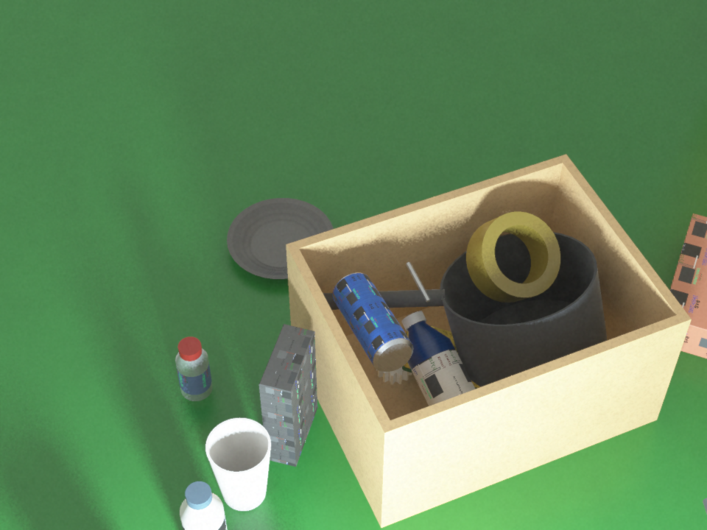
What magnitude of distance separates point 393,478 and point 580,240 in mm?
433

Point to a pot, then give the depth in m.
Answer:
[518, 341], 1.521 m

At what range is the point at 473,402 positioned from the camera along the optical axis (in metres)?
1.421

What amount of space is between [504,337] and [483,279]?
0.331 ft

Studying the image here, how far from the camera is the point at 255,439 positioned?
5.073 feet

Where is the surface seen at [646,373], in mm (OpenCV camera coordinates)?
(361, 134, 1547)

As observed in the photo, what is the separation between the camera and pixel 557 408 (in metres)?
1.519

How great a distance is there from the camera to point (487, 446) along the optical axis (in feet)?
4.971

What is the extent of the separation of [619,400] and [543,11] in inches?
34.62

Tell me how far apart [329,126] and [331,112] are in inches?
1.22

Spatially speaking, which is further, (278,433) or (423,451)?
(278,433)

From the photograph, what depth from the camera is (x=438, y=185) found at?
1.933 metres

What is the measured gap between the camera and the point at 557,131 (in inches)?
79.08

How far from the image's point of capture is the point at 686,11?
220.1 centimetres

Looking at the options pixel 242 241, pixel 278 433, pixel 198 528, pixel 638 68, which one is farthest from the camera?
pixel 638 68

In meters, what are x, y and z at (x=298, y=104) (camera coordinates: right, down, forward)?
(-0.090, -0.262, 2.048)

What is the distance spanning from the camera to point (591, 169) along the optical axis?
6.412ft

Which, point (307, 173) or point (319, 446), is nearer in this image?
point (319, 446)
